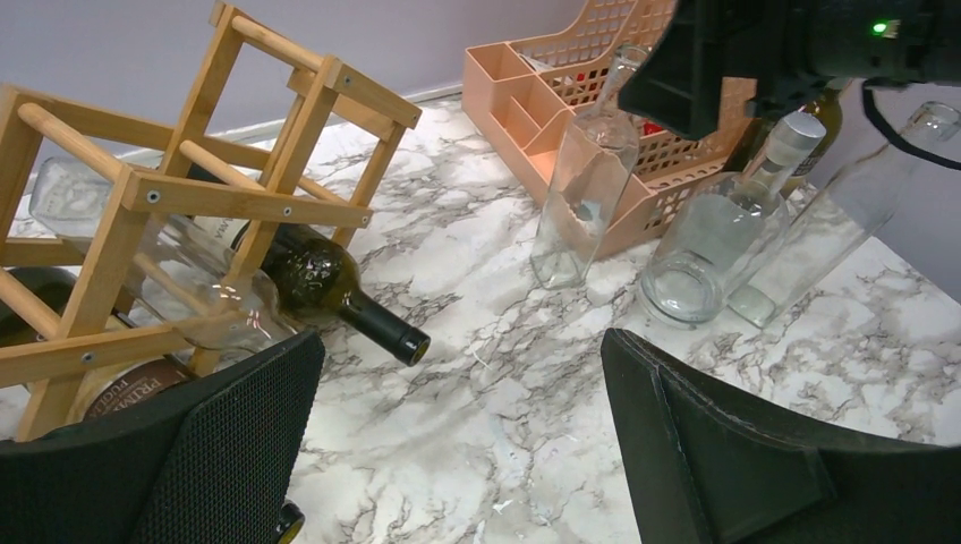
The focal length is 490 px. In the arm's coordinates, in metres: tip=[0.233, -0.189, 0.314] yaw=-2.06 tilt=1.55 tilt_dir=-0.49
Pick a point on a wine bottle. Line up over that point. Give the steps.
Wine bottle: at (308, 265)
Where the gripper would land: (429, 542)
Offset right in the picture ≈ -0.112 m
Offset up in the picture ≈ 0.178 m
Picture right, in the arm's axes = (cos(yaw), sin(yaw)) = (cos(-2.06), sin(-2.06)) = (-0.470, -0.883)
Picture up, in the arm's axes = (-sin(yaw), cos(yaw)) = (0.883, -0.470)
Move = offset right * picture right + offset up * picture up = -0.112 * (-0.470, -0.883) + 0.178 * (0.883, -0.470) = (0.210, 0.015) m
Goal = tip + move = (0.233, -0.189) + (0.210, 0.015) = (0.443, -0.174) m
Length of the move = sqrt(0.210^2 + 0.015^2) = 0.211 m
Already lined up (within 0.02 m)? 0.211 >= 0.02, so no
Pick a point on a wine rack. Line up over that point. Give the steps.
Wine rack: at (48, 365)
Where the gripper would land: (429, 542)
Offset right in the picture ≈ -0.213 m
Offset up in the picture ≈ 0.051 m
Picture right, in the arm's axes = (cos(yaw), sin(yaw)) = (cos(-2.06), sin(-2.06)) = (-0.470, -0.883)
Picture up, in the arm's axes = (-sin(yaw), cos(yaw)) = (0.883, -0.470)
Move = offset right * picture right + offset up * picture up = -0.213 * (-0.470, -0.883) + 0.051 * (0.883, -0.470) = (0.145, 0.164) m
Goal = tip + move = (0.233, -0.189) + (0.145, 0.164) = (0.378, -0.025) m
Length of the move = sqrt(0.145^2 + 0.164^2) = 0.219 m
Already lined up (within 0.02 m)? 0.219 >= 0.02, so no
